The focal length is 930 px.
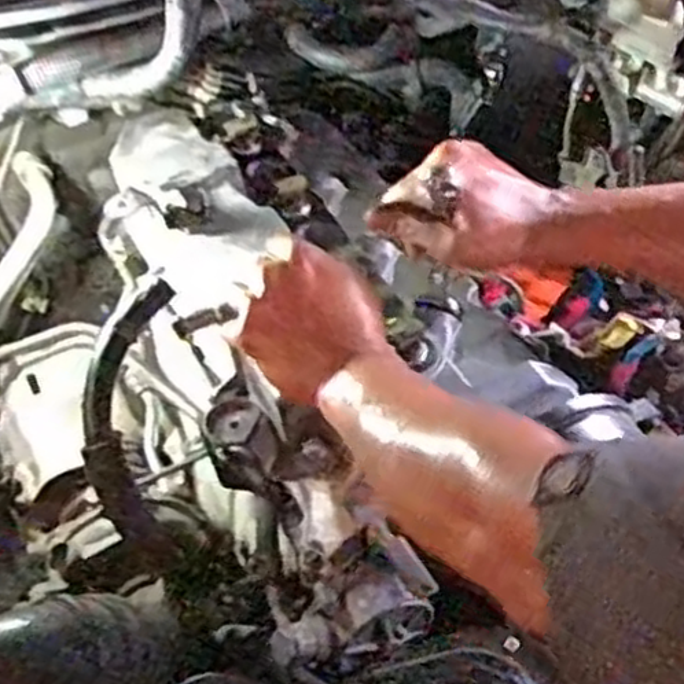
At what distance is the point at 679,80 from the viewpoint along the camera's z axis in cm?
97.4

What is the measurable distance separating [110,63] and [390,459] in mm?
493

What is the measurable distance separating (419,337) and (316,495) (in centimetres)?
14.6

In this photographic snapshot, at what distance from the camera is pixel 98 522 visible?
76.6cm

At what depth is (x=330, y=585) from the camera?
65.1cm

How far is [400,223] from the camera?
65.0 centimetres

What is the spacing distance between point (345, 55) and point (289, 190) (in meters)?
0.254

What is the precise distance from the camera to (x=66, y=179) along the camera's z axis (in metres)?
1.075

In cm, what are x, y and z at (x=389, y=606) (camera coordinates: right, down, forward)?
(3.4, 18.5, 63.6)

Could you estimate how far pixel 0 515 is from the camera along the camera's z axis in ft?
4.160

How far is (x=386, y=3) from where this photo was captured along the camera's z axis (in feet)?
3.222

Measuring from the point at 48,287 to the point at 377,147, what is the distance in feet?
1.301

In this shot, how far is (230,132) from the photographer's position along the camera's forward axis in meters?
0.952

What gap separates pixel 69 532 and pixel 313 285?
31.5cm

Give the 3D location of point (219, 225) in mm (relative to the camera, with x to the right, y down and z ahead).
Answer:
(-92, -88, 792)

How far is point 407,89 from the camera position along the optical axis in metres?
1.069

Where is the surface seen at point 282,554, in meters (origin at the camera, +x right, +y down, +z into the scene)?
(-0.044, 0.167, 0.728)
